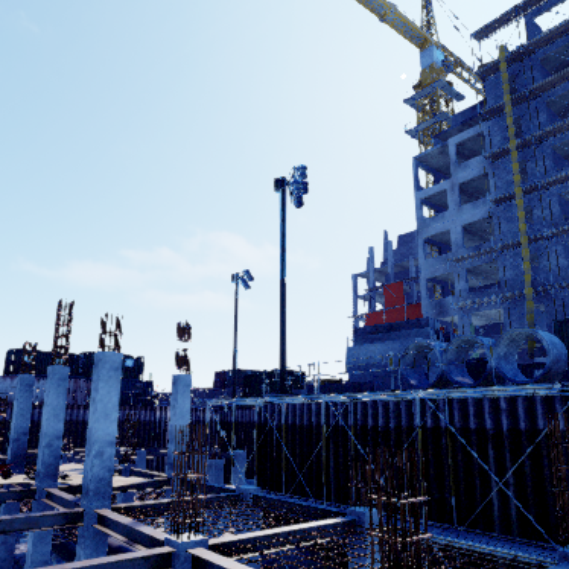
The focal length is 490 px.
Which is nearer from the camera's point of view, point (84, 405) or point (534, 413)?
point (534, 413)

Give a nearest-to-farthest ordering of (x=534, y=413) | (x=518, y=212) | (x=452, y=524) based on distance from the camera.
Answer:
(x=534, y=413)
(x=452, y=524)
(x=518, y=212)

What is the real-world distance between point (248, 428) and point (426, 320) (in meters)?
19.6

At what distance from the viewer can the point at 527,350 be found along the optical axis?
3723 centimetres

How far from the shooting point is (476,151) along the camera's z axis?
1887 inches

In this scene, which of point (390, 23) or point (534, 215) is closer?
point (534, 215)

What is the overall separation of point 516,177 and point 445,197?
10709 millimetres

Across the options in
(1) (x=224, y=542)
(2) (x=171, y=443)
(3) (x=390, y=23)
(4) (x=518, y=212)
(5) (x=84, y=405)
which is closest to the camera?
(1) (x=224, y=542)

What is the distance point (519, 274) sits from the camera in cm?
3876

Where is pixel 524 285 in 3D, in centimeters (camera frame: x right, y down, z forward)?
(1865, 13, 3832)

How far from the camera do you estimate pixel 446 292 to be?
158 feet

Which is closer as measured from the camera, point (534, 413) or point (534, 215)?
point (534, 413)

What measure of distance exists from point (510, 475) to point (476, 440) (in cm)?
130

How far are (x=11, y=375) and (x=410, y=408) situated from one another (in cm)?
4072

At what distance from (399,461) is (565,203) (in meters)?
40.9

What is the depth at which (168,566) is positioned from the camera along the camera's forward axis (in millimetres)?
8686

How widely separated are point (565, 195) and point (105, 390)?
38641 millimetres

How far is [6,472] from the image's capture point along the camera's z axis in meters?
17.5

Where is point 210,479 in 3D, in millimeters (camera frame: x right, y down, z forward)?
(-3999, 10604, 25874)

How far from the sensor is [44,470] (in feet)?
53.3

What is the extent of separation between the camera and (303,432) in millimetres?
20399

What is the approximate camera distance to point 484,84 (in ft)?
146

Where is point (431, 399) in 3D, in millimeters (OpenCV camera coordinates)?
(4805, 3793, 15930)
